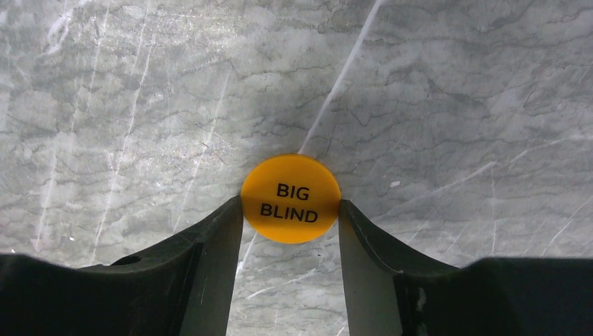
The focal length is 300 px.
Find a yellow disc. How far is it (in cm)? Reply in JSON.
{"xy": [291, 196], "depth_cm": 14.4}
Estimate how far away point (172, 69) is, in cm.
12.6
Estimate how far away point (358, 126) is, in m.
0.136
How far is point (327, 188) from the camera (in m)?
0.143
